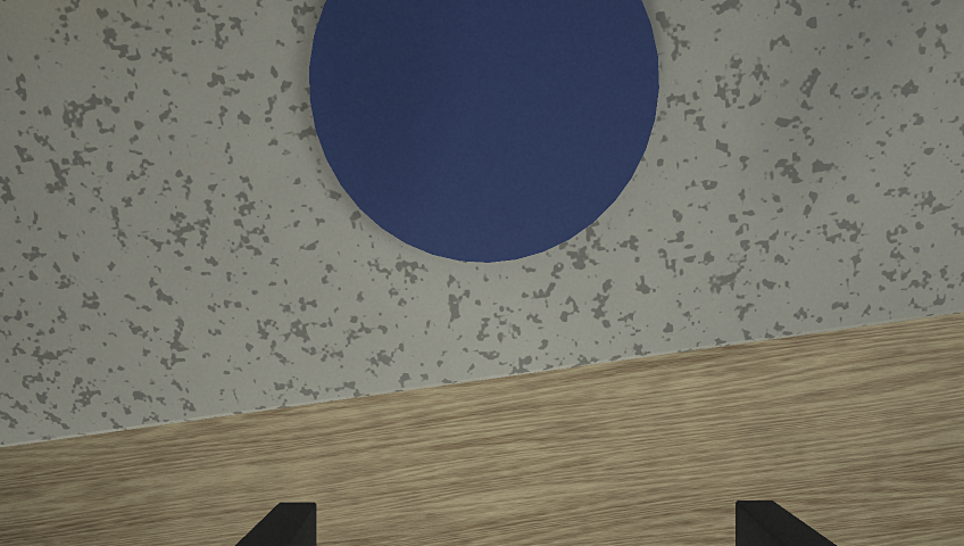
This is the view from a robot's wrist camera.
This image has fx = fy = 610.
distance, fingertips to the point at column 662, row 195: 10.1 cm.
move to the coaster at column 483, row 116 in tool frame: Left 0.9 cm, up 10.2 cm and forward 3.5 cm.
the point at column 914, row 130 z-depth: 17.4 cm.
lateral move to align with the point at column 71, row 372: Left 14.3 cm.
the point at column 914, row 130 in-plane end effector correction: Right 11.3 cm and up 9.9 cm.
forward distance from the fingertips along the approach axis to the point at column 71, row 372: 6.1 cm.
